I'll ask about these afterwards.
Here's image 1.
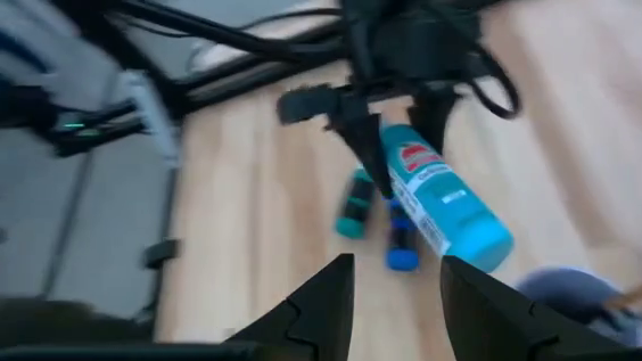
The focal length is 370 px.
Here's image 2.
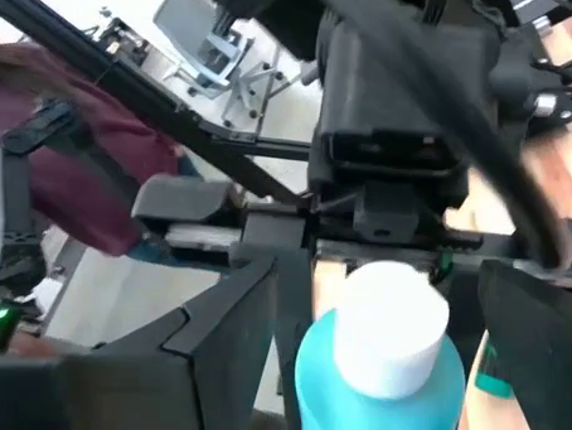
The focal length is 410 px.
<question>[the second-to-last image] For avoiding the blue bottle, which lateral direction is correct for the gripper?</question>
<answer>left</answer>
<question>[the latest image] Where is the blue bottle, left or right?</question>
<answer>right</answer>
